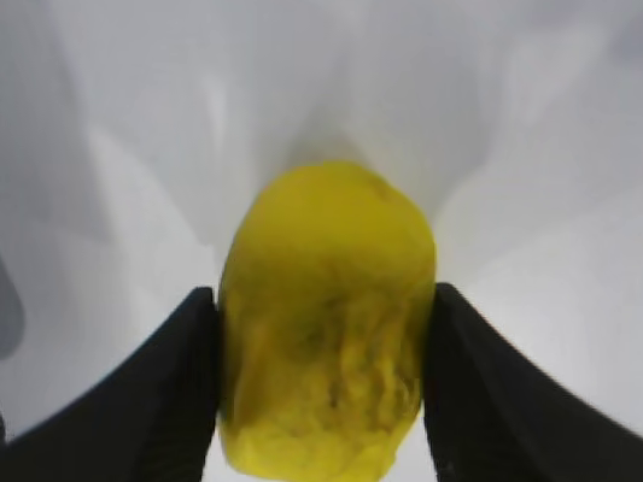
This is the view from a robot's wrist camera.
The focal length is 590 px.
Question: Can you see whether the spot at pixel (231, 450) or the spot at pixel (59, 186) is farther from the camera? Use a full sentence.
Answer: Comparing the spot at pixel (231, 450) with the spot at pixel (59, 186), the object at greater depth is the spot at pixel (59, 186).

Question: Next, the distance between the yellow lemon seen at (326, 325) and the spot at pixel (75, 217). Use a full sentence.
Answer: The vector from the yellow lemon seen at (326, 325) to the spot at pixel (75, 217) has a length of 77 millimetres.

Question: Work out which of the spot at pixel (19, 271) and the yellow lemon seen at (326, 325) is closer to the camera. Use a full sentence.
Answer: Between the spot at pixel (19, 271) and the yellow lemon seen at (326, 325), the one that comes first in depth is the yellow lemon seen at (326, 325).

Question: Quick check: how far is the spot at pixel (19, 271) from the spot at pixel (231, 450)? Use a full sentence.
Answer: The Euclidean distance from the spot at pixel (19, 271) to the spot at pixel (231, 450) measures 82 millimetres.

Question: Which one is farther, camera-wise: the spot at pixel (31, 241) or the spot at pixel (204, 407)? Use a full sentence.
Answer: Given the spot at pixel (31, 241) and the spot at pixel (204, 407), the farther one from the lens is the spot at pixel (31, 241).

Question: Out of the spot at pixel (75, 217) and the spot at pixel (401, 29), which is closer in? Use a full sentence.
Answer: Of the spot at pixel (75, 217) and the spot at pixel (401, 29), the camera is closer to the spot at pixel (401, 29).

